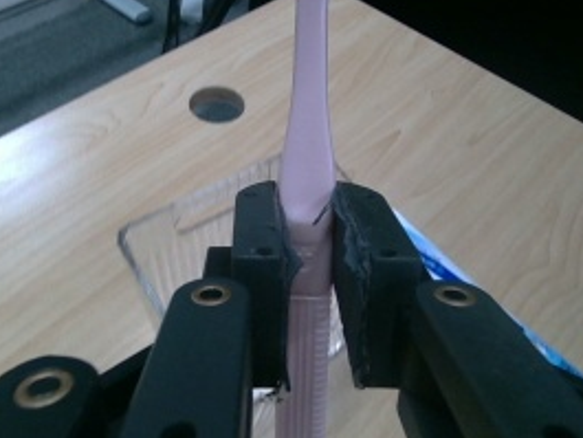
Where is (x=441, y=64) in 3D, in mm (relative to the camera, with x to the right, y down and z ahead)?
(154, -159, 503)

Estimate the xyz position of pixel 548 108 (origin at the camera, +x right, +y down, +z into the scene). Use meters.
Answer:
(0.255, -0.109, 0.483)

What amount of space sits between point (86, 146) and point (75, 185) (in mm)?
41

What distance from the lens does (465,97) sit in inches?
18.76

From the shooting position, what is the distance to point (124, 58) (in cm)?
138.0

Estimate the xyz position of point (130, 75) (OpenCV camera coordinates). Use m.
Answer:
(-0.147, -0.130, 0.432)

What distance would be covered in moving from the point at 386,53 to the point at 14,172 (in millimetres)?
368

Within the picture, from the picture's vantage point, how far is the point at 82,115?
0.394 m

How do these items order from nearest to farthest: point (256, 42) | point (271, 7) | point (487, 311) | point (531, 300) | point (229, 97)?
1. point (487, 311)
2. point (531, 300)
3. point (229, 97)
4. point (256, 42)
5. point (271, 7)

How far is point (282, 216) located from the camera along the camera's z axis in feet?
0.308

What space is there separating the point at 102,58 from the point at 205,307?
147.9 cm

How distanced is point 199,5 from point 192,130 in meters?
1.269

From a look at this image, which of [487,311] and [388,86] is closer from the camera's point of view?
[487,311]

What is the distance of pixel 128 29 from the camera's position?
1.464 m

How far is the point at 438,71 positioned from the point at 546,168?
0.478 ft

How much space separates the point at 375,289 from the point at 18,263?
0.301m

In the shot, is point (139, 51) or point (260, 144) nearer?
point (260, 144)

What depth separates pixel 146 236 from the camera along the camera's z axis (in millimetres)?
330

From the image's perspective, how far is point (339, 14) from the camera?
0.538 meters

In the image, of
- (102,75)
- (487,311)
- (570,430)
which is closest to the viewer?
(570,430)

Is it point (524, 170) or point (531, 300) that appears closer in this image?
point (531, 300)

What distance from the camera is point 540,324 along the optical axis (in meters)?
0.334

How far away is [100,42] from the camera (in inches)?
55.44
